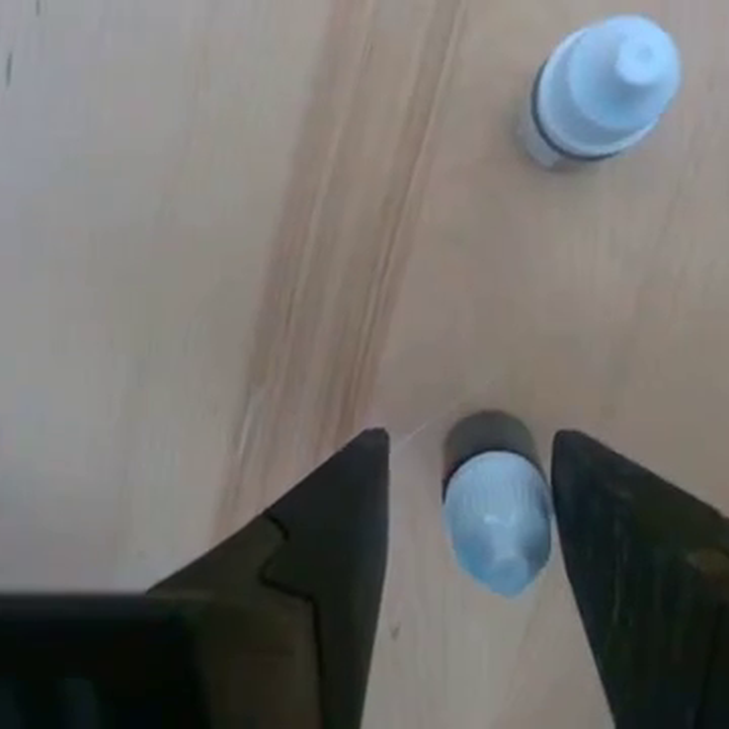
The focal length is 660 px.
Looking at the image, how far left or right of the fingertips is the dark-bodied bottle at 495,505? Compared with the fingertips, the dark-bodied bottle at 495,505 sits off to the side by 3mm to the right.
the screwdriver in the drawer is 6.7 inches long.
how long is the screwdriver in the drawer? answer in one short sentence the screwdriver in the drawer is 6.7 inches long.
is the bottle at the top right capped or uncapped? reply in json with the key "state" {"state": "capped"}
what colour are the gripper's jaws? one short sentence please the gripper's jaws are black.
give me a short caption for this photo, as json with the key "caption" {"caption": "a dark gripper reaching around a small capped bottle on a wooden surface, with another bottle nearby"}
